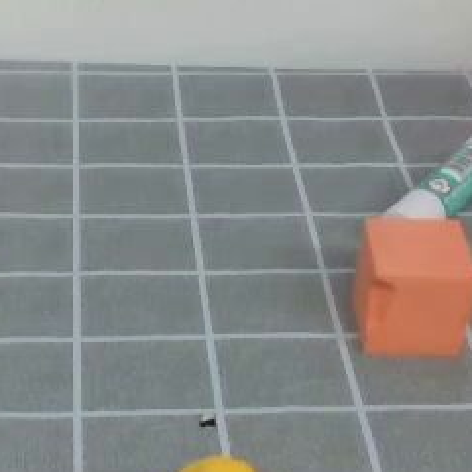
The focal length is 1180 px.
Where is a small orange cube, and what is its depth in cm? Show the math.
Location: (415, 292)
Opposite edges: (415, 221), (415, 354)
Span in pixels = 354 − 221 = 133 px
Real span ≈ 5.0 cm
Depth = focal length × real span ÷ span in pixels = 1180 × 5.0 ÷ 133 = 44.4 cm
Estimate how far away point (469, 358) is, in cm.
44.3
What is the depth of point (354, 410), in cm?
41.8
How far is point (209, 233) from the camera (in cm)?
49.8
